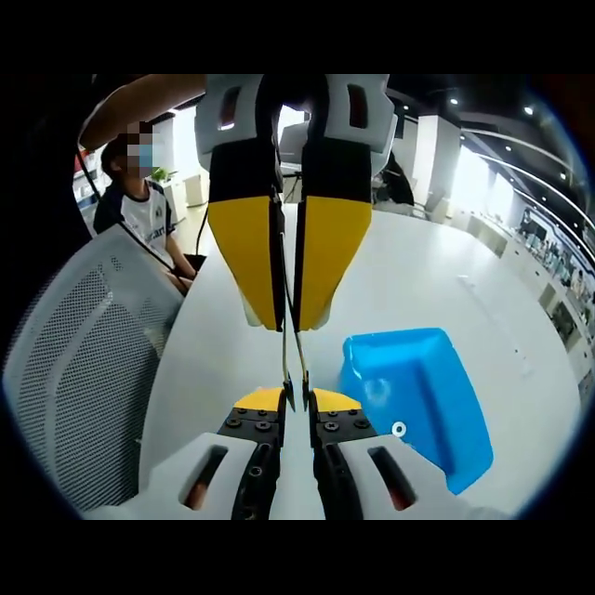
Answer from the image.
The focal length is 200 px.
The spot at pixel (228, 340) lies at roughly 8.6 inches from the camera.
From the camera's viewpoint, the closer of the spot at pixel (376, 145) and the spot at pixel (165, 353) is the spot at pixel (376, 145).
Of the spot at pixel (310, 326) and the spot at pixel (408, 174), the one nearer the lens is the spot at pixel (310, 326).
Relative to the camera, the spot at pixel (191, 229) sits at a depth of 91.4 inches.
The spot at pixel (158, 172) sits 81.7 inches from the camera.
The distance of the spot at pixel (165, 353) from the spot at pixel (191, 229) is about 108.0 inches.
